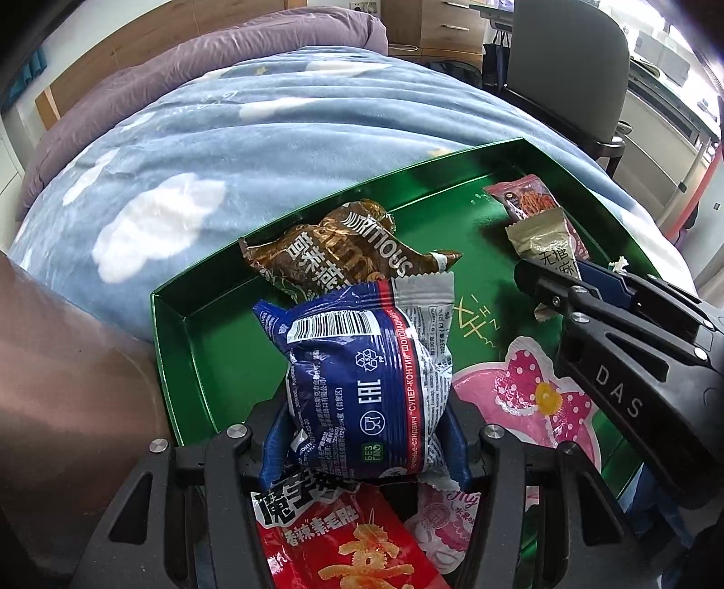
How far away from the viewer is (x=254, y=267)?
0.126m

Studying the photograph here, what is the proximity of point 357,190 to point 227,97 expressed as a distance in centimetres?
42.3

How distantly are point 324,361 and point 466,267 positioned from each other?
0.363ft

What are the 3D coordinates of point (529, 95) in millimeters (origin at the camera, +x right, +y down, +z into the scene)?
(533, -671, 575)

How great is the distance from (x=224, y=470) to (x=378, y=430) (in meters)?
0.046

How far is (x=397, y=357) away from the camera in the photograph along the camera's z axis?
83 mm

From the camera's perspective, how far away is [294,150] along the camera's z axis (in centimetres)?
20.7

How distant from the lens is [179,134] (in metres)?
0.280

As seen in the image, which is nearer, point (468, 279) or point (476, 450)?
point (476, 450)

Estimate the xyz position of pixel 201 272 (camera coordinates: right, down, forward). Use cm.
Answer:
(-8.9, -1.8, 13.4)

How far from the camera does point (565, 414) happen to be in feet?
0.350

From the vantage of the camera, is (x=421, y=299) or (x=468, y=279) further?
(x=468, y=279)

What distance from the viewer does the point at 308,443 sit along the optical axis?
3.21 inches

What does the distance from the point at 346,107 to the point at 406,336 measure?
0.909 ft

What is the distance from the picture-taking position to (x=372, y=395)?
3.09 inches

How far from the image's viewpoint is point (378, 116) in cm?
23.5

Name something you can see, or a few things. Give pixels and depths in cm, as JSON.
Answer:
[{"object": "pale pink sachet", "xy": [444, 517], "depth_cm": 9.0}, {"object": "red snack bag", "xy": [344, 539], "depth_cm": 7.9}, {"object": "crumpled brown wrapper", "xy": [340, 258], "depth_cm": 11.5}]

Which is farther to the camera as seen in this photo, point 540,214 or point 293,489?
point 540,214
